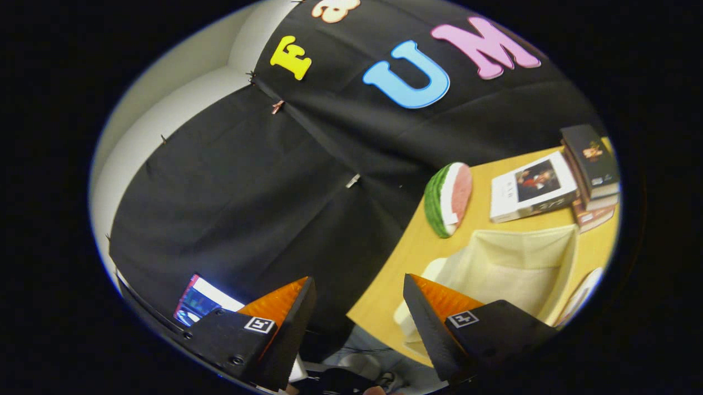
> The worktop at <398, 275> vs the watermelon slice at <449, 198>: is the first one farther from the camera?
yep
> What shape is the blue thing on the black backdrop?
It is shaped like the letter U.
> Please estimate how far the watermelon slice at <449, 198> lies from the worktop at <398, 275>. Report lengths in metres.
approximately 0.344 m
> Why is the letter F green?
It's not green; the F is yellow.
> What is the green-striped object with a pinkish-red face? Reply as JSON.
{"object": "watermelon slice"}
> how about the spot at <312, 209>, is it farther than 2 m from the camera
nope
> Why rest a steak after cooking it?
So its juices redistribute.
